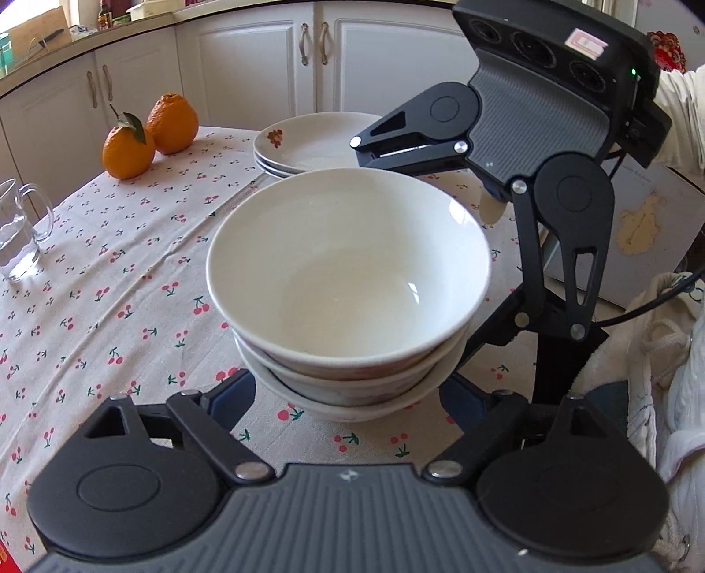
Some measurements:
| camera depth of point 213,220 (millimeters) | 291 |
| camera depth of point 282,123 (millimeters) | 356 |
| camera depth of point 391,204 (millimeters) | 156 |
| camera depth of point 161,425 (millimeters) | 82 |
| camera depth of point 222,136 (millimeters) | 444 |
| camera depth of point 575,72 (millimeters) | 87 |
